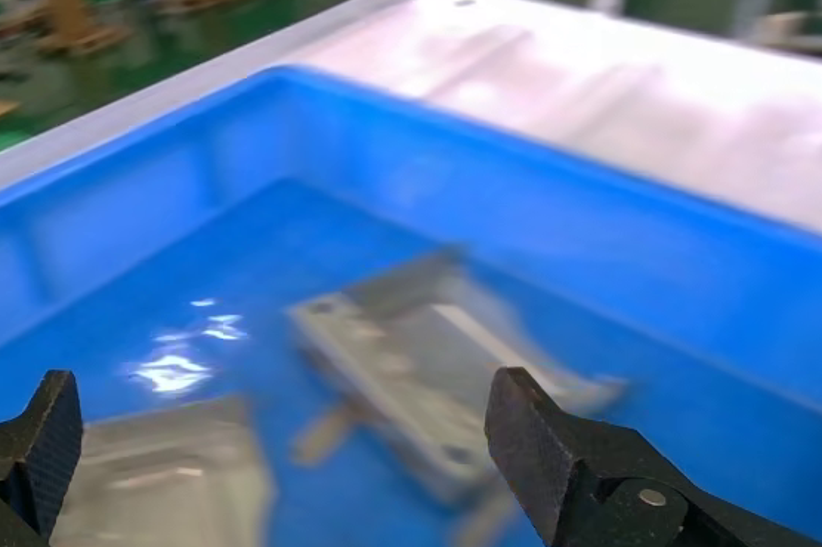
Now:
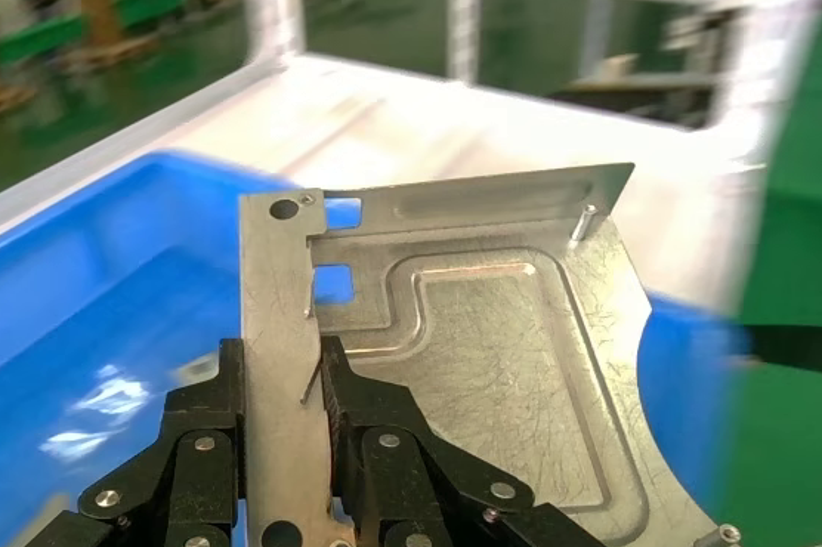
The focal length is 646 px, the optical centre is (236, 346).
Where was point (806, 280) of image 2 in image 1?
out of view
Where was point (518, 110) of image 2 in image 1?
[695, 48]
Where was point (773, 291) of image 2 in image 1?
out of view
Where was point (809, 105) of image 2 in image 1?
out of view
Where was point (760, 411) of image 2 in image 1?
out of view
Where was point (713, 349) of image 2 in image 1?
out of view
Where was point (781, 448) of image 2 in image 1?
out of view
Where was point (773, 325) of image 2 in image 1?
out of view
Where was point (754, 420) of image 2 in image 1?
out of view
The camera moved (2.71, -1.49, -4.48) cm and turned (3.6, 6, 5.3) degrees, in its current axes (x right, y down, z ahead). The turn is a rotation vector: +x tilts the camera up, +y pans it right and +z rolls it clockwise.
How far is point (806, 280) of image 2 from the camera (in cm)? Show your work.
Same point in image 1: out of view, so can't triangulate
Depth by eye ≈ 96.6 cm
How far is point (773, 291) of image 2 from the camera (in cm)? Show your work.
Same point in image 1: out of view, so can't triangulate
Depth by eye ≈ 99.4 cm
